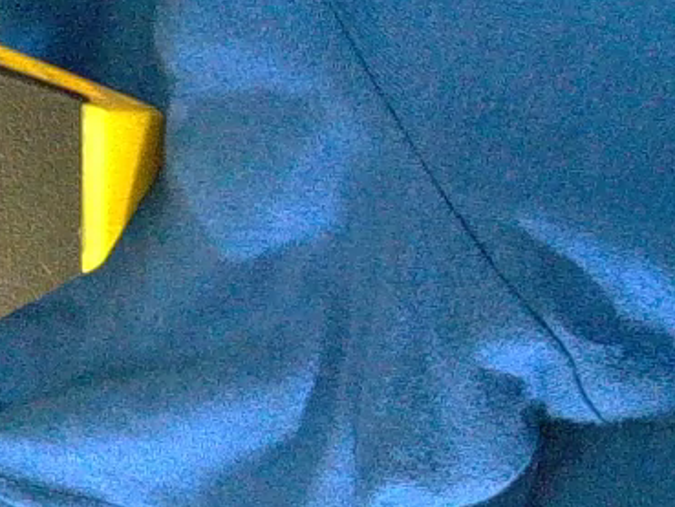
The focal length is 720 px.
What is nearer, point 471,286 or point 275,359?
point 471,286

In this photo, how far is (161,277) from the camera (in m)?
0.16

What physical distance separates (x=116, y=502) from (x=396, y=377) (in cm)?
8.1

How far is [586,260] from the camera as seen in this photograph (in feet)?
0.36

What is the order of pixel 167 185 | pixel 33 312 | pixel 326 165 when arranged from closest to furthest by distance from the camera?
pixel 326 165, pixel 167 185, pixel 33 312

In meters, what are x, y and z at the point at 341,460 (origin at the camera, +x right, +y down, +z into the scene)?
(0.001, 0.039, 0.132)

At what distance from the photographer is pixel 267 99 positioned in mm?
140

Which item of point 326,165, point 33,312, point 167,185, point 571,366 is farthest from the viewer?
point 33,312

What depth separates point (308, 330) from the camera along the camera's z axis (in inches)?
5.48

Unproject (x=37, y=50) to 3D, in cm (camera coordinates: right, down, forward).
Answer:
(-7.6, -5.1, 18.6)

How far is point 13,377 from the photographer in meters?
0.19

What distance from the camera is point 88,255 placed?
151mm

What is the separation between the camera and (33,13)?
0.18m

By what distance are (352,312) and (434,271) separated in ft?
0.07

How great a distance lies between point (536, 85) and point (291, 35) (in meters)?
0.05

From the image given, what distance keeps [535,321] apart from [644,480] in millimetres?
31

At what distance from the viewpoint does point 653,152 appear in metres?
0.11

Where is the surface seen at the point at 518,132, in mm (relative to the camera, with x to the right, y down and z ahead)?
(29, -19, 117)

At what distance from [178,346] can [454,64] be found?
82 mm

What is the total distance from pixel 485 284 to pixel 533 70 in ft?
0.12

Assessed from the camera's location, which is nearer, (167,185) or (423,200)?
(423,200)

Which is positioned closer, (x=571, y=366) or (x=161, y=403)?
(x=571, y=366)

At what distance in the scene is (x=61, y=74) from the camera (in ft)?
0.51
